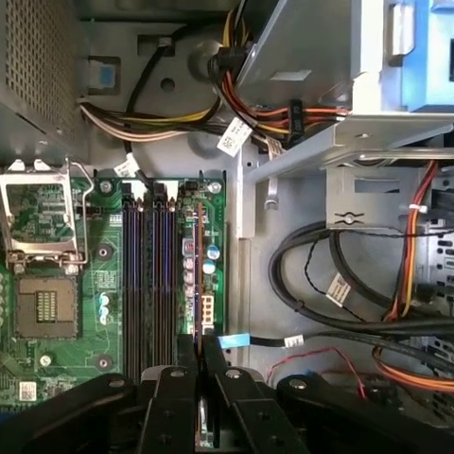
Q: How much jaw opening does the open processor socket at x=43, y=307 require in centimetres? Roughly is fine.
A: around 4 cm
Q: How far from the camera would you say the open processor socket at x=43, y=307 is in centimetres? Roughly is fine.
A: around 25 cm
